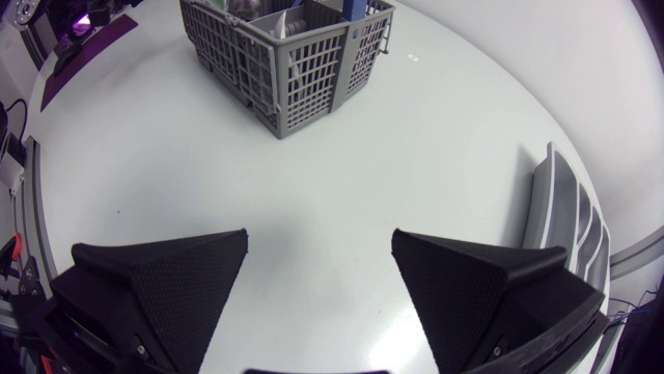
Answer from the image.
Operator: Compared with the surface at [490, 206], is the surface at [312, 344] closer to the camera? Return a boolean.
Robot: True
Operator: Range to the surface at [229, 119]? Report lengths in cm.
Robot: 24.4 centimetres
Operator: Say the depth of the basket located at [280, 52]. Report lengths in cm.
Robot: 13.9 centimetres
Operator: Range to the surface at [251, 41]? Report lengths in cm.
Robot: 14.2 centimetres
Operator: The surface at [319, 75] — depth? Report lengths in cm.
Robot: 18.9 centimetres
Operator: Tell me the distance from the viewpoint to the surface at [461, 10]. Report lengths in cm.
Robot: 40.5 centimetres
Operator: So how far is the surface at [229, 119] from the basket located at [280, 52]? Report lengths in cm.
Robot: 13.1 centimetres
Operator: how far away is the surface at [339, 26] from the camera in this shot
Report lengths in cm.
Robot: 14.8 centimetres
